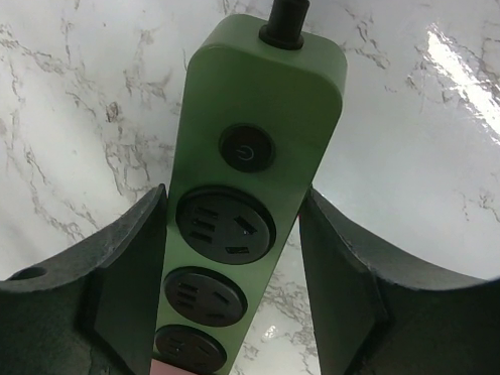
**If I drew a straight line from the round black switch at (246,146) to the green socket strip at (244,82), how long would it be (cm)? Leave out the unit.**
2.0

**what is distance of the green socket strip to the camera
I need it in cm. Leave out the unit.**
10.7

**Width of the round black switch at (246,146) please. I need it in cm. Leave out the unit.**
1.6

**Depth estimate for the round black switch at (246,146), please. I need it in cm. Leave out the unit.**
11.7

